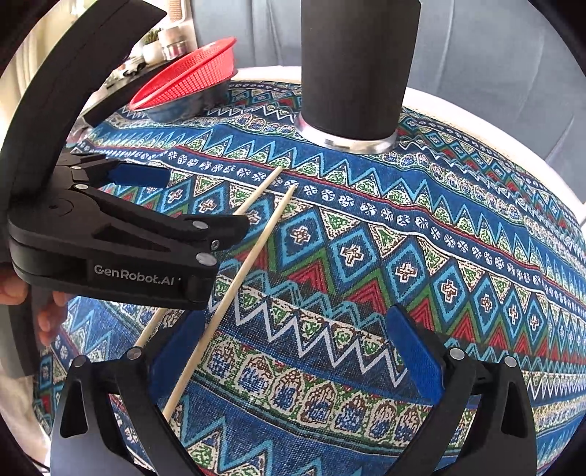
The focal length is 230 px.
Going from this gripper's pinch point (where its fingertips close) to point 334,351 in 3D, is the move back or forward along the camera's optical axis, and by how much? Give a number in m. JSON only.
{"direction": "back", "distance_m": 0.025}

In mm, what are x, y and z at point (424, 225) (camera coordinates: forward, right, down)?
(146, 97, -14)

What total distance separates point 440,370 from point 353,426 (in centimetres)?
5.7

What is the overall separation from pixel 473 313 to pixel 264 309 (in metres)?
0.137

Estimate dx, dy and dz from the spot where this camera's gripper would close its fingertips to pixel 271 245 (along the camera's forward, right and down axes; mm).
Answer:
(11, -14, -36)

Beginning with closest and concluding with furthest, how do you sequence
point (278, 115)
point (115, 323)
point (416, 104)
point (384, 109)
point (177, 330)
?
1. point (177, 330)
2. point (115, 323)
3. point (384, 109)
4. point (278, 115)
5. point (416, 104)

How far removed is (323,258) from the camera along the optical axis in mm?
135

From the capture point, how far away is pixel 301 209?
156 millimetres

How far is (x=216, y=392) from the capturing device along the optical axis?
93mm

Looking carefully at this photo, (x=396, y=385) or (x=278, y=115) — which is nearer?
(x=396, y=385)

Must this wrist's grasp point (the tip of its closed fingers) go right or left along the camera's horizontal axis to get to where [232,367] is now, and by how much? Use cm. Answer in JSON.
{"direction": "left", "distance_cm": 3.2}

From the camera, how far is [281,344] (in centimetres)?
10.8

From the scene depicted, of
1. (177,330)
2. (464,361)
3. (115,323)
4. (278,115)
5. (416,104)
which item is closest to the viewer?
(464,361)

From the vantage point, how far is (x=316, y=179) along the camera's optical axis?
0.569 ft

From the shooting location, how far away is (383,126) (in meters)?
0.180

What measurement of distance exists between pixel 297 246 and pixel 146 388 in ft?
0.370

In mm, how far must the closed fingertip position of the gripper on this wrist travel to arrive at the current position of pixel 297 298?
10

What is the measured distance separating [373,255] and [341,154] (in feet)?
0.349

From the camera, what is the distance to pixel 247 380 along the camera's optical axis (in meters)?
0.097

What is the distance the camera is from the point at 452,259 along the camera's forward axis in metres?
0.132

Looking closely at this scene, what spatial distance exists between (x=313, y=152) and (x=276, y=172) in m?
0.047

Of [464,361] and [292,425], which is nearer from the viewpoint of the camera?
[464,361]

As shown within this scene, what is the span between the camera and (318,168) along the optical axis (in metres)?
0.180

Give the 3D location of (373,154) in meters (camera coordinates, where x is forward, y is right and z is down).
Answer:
(0.194, 0.077, -0.086)

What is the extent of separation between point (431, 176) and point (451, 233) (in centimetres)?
6.3

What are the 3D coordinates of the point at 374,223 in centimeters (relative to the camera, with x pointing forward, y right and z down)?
(14.8, 5.6, -1.5)

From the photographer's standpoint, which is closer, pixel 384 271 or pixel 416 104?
pixel 384 271
